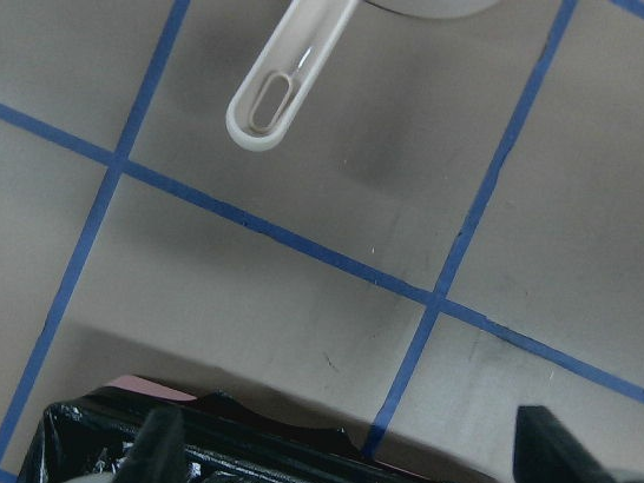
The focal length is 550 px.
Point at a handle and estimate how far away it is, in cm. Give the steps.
Pixel: (293, 35)
Opposite edges: (262, 52), (313, 81)
Apparent size = sqrt((313 - 262)^2 + (81 - 52)^2) = 59 px
Actual size: about 3.2 cm
Depth = focal length * actual size / apparent size = 550 * 3.2 / 59 = 29.8 cm
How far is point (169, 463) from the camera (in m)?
0.122
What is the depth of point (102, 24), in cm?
36.5
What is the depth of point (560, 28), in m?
0.379
